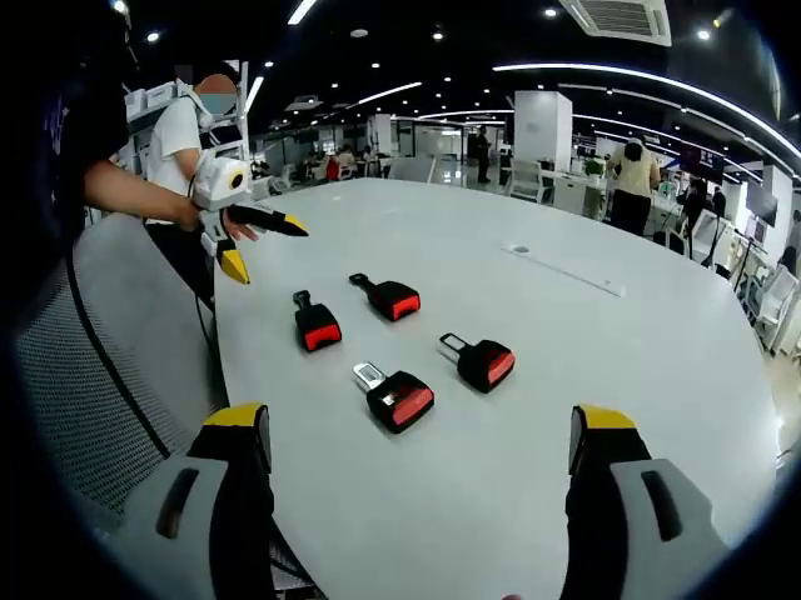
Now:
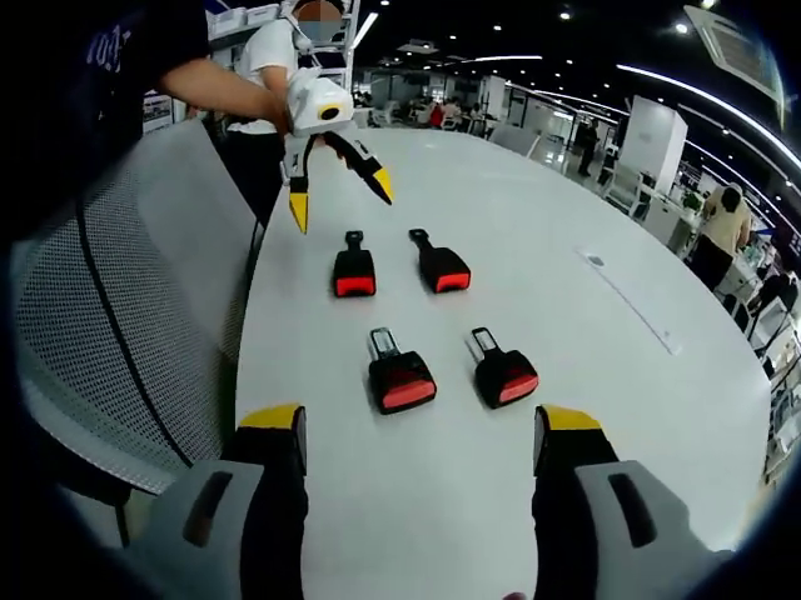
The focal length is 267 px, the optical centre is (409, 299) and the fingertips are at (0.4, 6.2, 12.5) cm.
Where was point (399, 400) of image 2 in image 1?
[407, 414]
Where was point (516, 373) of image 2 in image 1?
[492, 356]
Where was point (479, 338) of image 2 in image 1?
[449, 342]
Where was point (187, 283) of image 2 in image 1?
[154, 371]
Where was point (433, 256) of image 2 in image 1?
[380, 292]
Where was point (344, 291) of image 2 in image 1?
[314, 344]
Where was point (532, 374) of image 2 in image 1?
[506, 351]
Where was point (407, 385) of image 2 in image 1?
[408, 398]
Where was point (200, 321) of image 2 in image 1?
[177, 413]
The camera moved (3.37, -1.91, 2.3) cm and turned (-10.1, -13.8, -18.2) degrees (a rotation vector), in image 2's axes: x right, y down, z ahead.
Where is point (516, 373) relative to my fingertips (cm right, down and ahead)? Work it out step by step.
Same point in image 1: (492, 356)
Lens distortion: too large to triangulate
Estimated depth ≈ 22.2 cm
Right of the camera ≈ 9.7 cm
Down from the camera ≈ 6.7 cm
From the fingertips = (right, down, depth) - fingertips = (9.7, 6.7, 22.2) - (0.4, 6.2, 12.5) = (9.3, 0.5, 9.7) cm
If I closed now, would that point be between the fingertips? no
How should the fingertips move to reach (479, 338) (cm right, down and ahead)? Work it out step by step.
Same point in image 1: (449, 342)
Lens distortion: too large to triangulate
Estimated depth ≈ 28.1 cm
Right of the camera ≈ 7.7 cm
Down from the camera ≈ 4.2 cm
From the fingertips = (right, down, depth) - fingertips = (7.7, 4.2, 28.1) - (0.4, 6.2, 12.5) = (7.3, -2.0, 15.6) cm
If I closed now, would that point be between the fingertips? no
